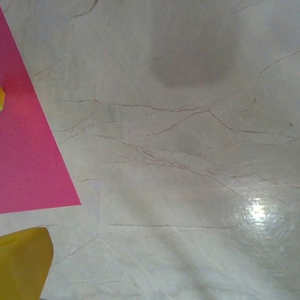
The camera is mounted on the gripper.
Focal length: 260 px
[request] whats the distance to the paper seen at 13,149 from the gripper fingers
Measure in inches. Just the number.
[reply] 7.9
